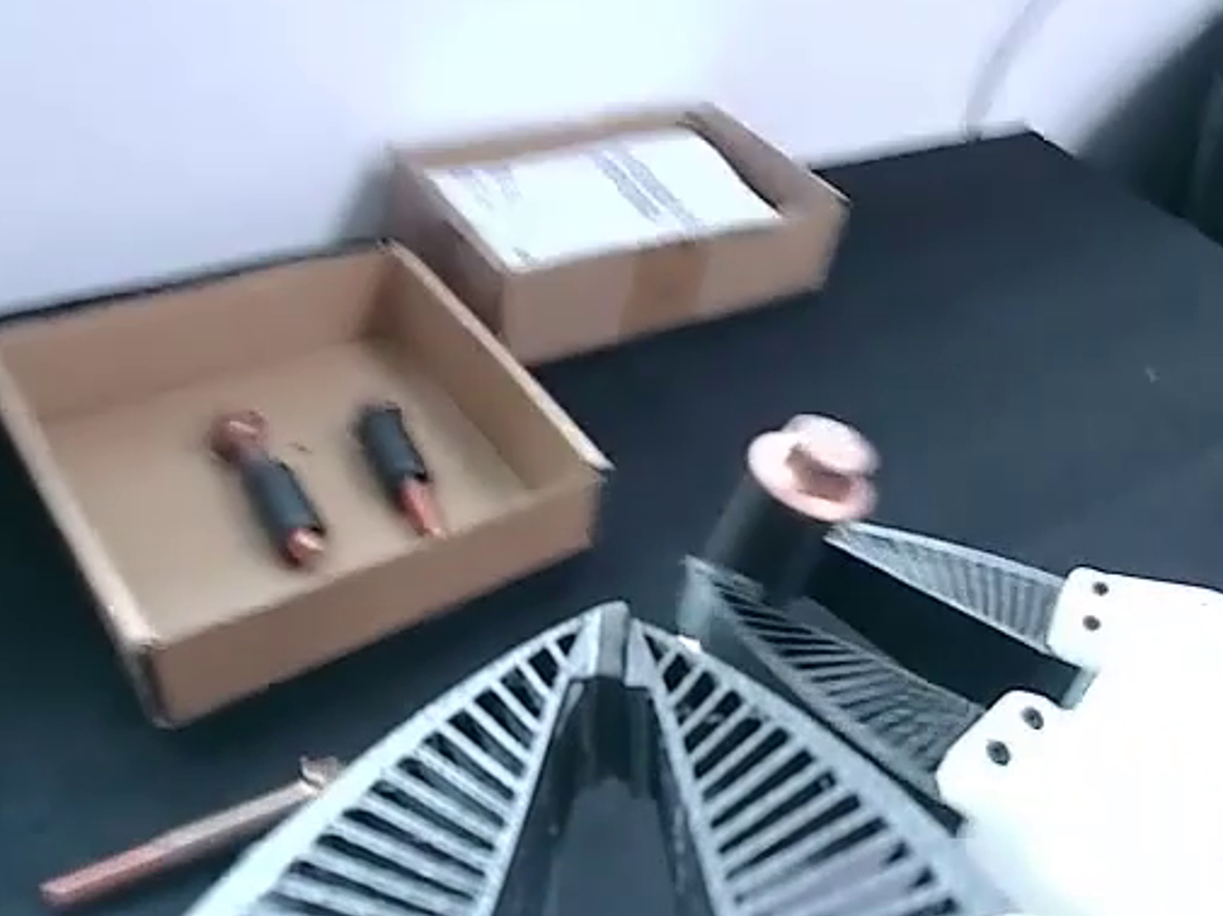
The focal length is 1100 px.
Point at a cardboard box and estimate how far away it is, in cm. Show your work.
Pixel: (107, 393)
Edge pixels: (65, 537), (500, 347)
Span in pixels = sqrt((500 - 65)^2 + (537 - 347)^2) = 475 px
Actual span ≈ 14.9 cm
Distance from the camera = focal length * actual span / span in pixels = 1100 * 14.9 / 475 = 34.5 cm
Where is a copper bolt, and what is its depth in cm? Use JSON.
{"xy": [240, 822], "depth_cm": 28.6}
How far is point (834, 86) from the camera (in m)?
0.670
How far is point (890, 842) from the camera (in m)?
0.091
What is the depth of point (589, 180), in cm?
49.7
